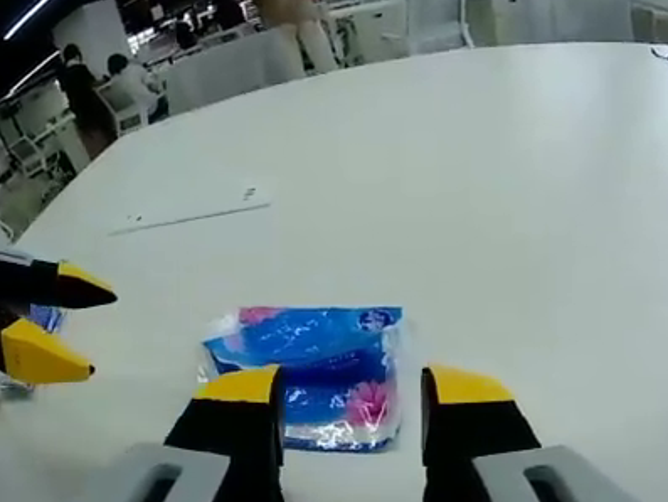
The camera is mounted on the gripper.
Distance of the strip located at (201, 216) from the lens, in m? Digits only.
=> 0.450
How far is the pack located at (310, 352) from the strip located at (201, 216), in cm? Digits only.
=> 29.4
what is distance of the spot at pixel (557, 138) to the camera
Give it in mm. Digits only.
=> 379
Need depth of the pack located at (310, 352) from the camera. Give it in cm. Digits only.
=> 23.0
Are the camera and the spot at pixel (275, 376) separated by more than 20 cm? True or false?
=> false
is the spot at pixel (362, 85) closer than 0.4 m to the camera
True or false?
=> false
